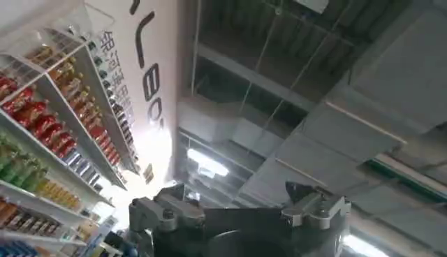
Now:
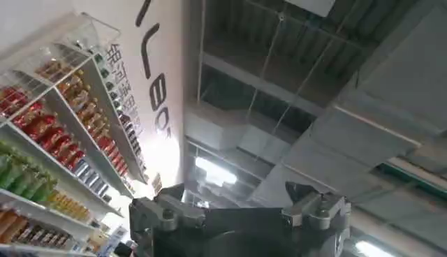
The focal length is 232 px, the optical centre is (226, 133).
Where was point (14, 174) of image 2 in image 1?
[3, 161]
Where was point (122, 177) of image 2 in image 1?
[114, 166]
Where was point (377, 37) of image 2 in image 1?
[371, 35]
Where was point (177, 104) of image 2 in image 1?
[171, 95]
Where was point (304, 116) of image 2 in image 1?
[296, 112]
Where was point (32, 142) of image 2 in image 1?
[22, 129]
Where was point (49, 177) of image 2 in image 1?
[39, 165]
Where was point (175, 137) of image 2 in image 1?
[168, 129]
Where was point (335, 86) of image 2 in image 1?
[328, 82]
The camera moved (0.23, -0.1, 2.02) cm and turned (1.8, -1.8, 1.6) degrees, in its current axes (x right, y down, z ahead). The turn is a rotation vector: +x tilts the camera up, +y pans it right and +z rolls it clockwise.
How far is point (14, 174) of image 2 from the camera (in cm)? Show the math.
Match in image 1: (3, 161)
Lens distortion: small
Without the rotation = (3, 161) rotated by (-1.8, 1.8, -1.6) degrees = (17, 173)
Shift in x = 17 - 14 = 3 px, too small to triangulate
Depth ≈ 153.8 cm
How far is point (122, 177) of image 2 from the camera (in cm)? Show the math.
Match in image 1: (114, 166)
Lens distortion: small
Without the rotation = (114, 166) rotated by (-1.8, 1.8, -1.6) degrees = (123, 176)
Shift in x = 123 - 122 = 1 px, too small to triangulate
Depth ≈ 331.4 cm
